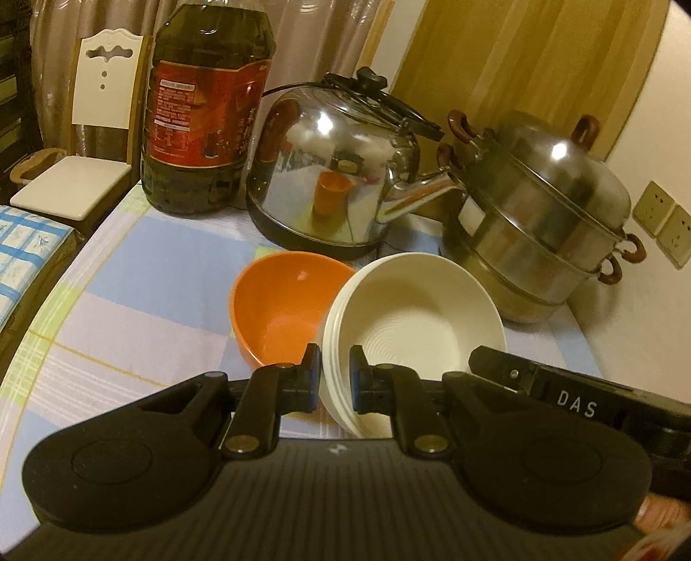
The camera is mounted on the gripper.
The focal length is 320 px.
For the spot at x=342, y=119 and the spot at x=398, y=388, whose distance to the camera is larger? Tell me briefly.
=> Probably the spot at x=342, y=119.
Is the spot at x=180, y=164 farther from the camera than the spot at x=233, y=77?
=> yes
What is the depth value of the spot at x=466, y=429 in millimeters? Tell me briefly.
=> 70mm, roughly.
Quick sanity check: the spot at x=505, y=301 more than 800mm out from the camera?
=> no
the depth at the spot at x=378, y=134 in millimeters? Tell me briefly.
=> Roughly 355mm.
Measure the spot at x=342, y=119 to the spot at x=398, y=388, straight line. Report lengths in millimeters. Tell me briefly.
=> ~338mm
